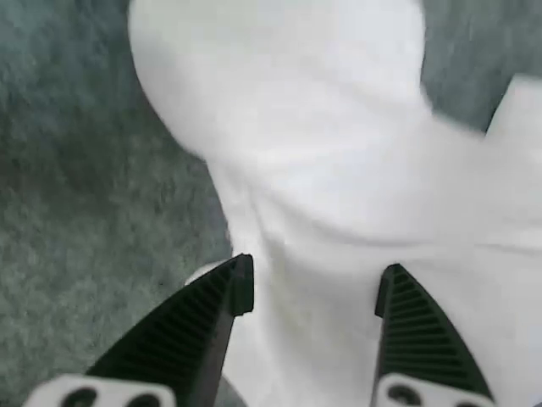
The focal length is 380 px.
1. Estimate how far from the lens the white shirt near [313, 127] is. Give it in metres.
0.165 m
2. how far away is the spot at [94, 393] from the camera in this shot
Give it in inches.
2.8 in
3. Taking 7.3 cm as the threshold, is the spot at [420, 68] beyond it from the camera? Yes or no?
Yes
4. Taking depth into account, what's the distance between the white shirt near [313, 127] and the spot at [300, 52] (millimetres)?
31 mm
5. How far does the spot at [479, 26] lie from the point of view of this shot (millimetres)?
156 mm
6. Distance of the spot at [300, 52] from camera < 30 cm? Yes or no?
Yes
